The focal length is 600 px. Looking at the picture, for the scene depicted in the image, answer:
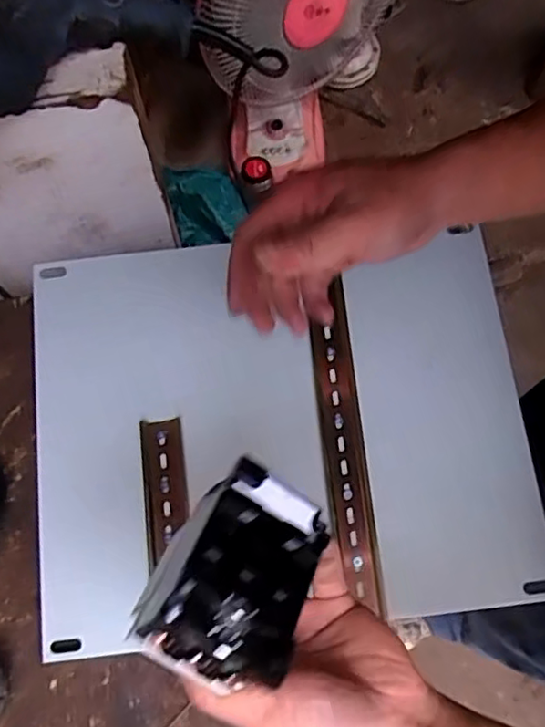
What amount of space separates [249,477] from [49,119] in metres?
0.387

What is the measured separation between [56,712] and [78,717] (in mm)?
18

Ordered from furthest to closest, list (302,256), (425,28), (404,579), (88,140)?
(425,28) > (88,140) > (404,579) > (302,256)

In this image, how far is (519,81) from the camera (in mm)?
1685

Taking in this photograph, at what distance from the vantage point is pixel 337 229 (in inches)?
12.55

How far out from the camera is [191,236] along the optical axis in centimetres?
132.0

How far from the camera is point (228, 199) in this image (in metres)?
1.342

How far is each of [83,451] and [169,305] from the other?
147mm

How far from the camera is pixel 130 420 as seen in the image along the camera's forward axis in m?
0.507

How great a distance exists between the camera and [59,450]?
50.1cm

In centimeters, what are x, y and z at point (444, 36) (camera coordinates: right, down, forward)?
(44.7, -84.3, 165.4)

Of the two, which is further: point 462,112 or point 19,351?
point 462,112

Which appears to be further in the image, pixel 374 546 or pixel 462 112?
pixel 462 112

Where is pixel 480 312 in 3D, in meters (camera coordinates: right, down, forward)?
(0.172, -0.039, 0.506)

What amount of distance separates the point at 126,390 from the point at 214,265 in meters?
0.135

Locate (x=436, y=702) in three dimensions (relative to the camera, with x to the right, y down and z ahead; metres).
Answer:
(0.082, 0.170, 0.288)

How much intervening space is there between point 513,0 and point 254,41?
888 mm

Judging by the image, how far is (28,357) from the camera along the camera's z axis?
543 millimetres

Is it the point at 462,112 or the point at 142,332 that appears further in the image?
the point at 462,112

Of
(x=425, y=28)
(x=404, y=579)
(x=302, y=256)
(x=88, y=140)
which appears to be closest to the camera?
(x=302, y=256)

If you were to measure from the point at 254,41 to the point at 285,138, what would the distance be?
332 mm

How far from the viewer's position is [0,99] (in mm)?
470

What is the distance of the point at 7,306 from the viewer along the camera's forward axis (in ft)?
1.835
